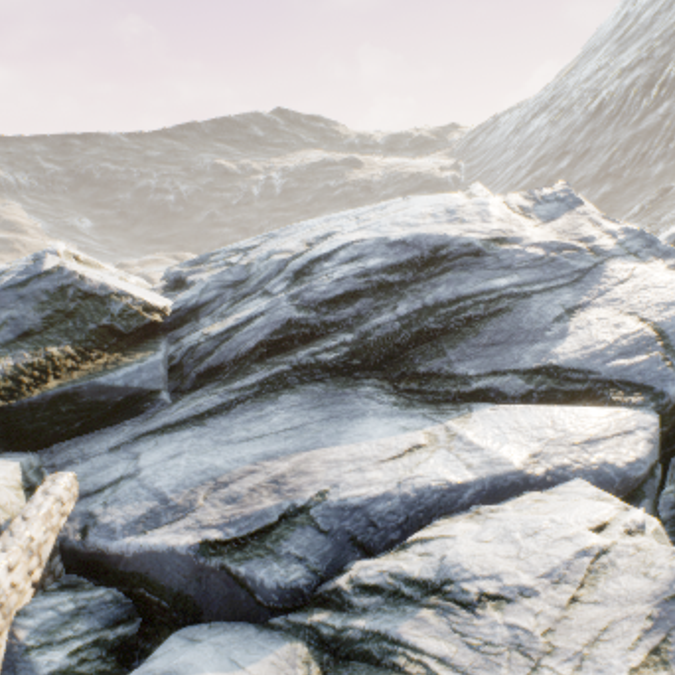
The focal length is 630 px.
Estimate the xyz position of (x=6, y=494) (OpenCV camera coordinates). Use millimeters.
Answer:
(-5349, 2516, 10841)

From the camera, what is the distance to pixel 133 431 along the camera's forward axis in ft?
44.6

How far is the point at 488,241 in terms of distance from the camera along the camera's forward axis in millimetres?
15678

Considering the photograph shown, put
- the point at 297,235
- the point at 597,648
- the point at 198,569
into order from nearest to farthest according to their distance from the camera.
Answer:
the point at 597,648, the point at 198,569, the point at 297,235

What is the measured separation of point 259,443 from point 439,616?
572 centimetres

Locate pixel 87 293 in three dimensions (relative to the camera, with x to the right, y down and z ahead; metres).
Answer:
(-6.09, -1.14, 15.91)

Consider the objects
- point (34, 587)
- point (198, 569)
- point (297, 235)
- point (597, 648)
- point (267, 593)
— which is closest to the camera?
point (597, 648)

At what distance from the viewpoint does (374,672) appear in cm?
673

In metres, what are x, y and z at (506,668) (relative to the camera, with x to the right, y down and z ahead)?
(1.53, 2.95, 5.77)

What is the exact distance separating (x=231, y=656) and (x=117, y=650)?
264cm

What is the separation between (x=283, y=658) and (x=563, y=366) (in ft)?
23.7

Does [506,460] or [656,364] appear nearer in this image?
[506,460]

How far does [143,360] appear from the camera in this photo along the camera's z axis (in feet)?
48.8

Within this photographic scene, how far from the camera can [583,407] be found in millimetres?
10585

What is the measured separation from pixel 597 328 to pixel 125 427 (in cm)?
1014

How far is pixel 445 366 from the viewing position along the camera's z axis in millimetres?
13105

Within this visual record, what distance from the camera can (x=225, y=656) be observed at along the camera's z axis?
26.4 ft

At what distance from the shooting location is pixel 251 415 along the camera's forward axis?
510 inches

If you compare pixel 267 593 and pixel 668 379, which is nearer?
pixel 267 593

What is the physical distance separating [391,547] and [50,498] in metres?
5.64

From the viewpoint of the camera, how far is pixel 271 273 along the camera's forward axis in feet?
56.5

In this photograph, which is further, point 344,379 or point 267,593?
point 344,379

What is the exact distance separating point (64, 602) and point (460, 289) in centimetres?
967
